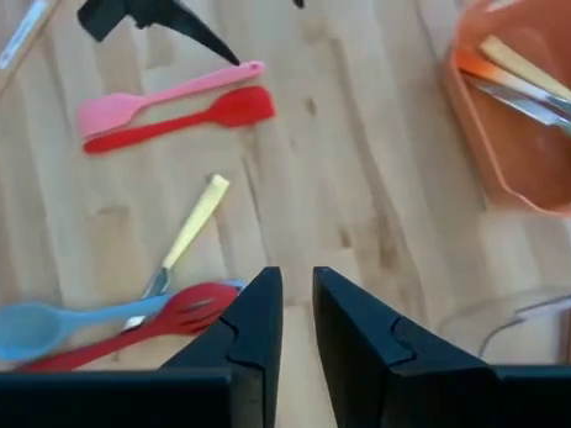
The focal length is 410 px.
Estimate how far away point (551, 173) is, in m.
0.41
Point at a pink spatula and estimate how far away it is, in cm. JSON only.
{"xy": [170, 95], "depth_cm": 43.6}
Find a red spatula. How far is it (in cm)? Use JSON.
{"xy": [183, 121], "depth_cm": 43.3}
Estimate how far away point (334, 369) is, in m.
0.09
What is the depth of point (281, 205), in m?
0.42
